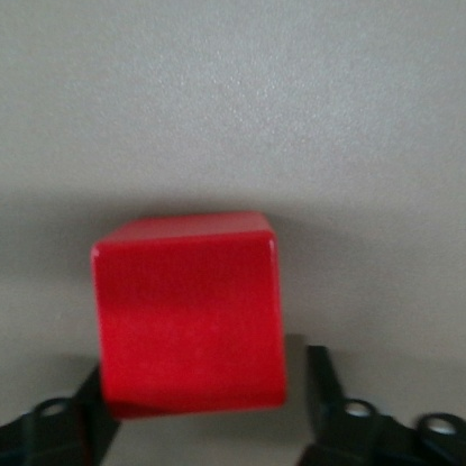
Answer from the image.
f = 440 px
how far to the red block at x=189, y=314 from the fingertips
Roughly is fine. 6 cm
